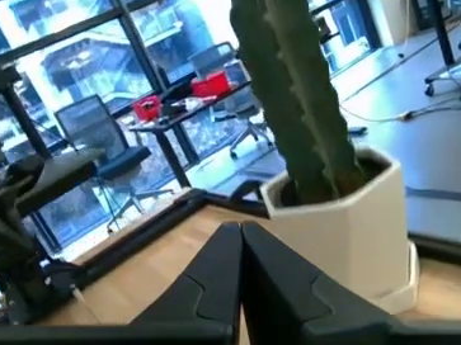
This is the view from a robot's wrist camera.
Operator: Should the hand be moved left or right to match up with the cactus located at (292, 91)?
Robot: right
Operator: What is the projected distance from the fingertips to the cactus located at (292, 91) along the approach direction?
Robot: 265 mm
